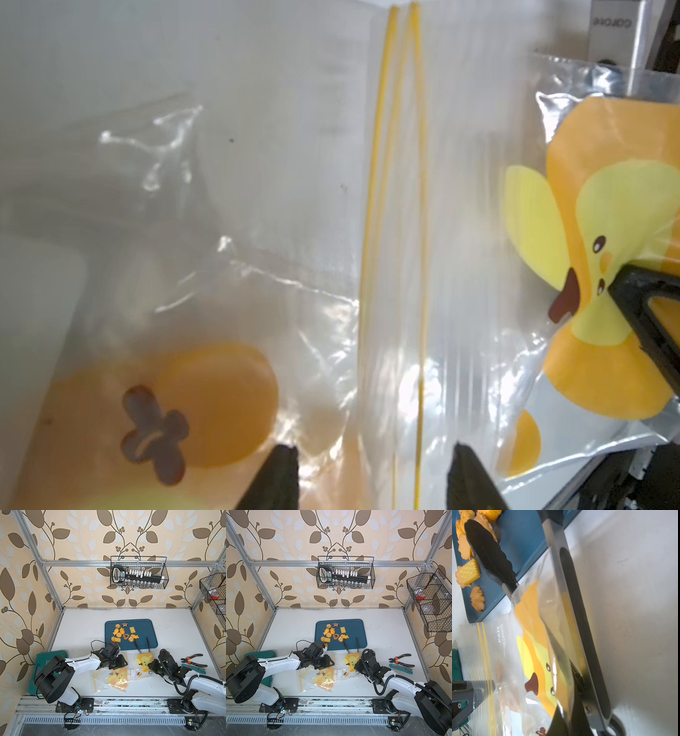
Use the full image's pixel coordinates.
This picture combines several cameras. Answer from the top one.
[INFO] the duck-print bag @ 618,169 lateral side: right
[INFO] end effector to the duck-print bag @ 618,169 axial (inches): 3.6
